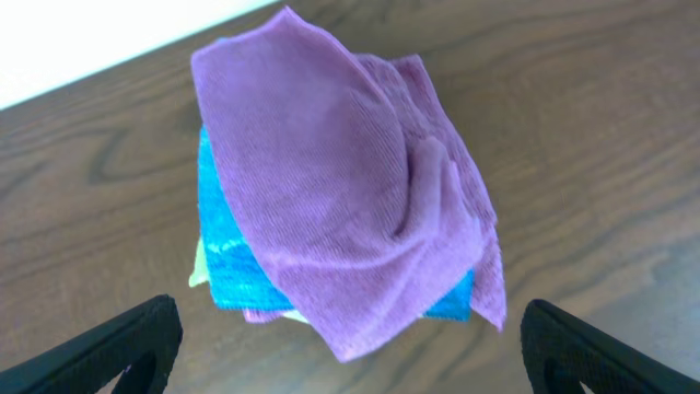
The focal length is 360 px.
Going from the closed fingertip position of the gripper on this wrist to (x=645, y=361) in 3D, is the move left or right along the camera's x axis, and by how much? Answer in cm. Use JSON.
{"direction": "right", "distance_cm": 5.3}

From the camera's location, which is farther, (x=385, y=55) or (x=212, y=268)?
(x=385, y=55)

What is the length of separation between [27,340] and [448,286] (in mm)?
321

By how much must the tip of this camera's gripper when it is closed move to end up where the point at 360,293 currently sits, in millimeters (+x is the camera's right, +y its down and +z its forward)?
(8, 25, 120)

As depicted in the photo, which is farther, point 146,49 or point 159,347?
point 146,49

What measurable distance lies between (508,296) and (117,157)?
0.34m

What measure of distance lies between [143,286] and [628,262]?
0.37 m

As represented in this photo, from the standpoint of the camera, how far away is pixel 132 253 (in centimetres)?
28.3

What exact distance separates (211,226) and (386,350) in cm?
15.5

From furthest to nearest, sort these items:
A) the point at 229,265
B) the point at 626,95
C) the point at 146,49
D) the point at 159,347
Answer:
the point at 146,49 → the point at 626,95 → the point at 229,265 → the point at 159,347

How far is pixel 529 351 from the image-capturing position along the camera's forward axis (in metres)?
0.09

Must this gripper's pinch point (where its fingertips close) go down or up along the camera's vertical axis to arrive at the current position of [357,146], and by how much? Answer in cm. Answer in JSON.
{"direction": "up", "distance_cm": 6.5}

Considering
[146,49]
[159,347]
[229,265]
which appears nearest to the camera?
[159,347]

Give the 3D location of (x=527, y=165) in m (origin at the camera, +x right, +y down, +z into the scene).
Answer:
(0.145, -0.024, 0.284)

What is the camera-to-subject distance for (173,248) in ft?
0.93

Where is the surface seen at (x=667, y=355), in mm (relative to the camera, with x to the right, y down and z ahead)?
(228, 114, 251)

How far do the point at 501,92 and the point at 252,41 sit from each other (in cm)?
20.4

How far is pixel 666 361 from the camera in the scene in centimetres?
25.0

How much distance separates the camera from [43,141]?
306 millimetres

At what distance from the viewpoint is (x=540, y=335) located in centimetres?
8.6

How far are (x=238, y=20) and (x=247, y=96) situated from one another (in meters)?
0.14

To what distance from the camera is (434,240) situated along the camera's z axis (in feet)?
0.70

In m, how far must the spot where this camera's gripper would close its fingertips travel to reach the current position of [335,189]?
0.12

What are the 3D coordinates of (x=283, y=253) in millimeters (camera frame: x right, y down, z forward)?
(-38, 35, 213)

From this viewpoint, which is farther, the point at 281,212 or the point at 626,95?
the point at 626,95

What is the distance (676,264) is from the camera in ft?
0.86

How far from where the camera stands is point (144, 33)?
0.31m
